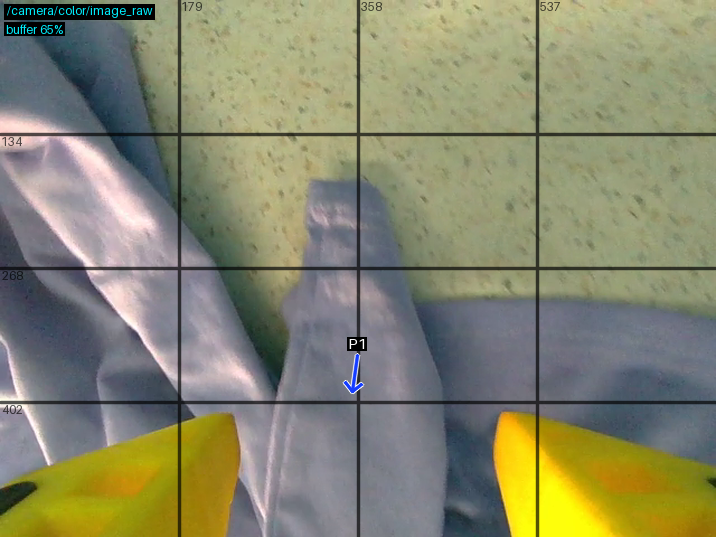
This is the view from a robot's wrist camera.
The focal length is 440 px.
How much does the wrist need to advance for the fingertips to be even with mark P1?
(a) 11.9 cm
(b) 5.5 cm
(b)

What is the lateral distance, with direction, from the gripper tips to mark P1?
0.4 cm left

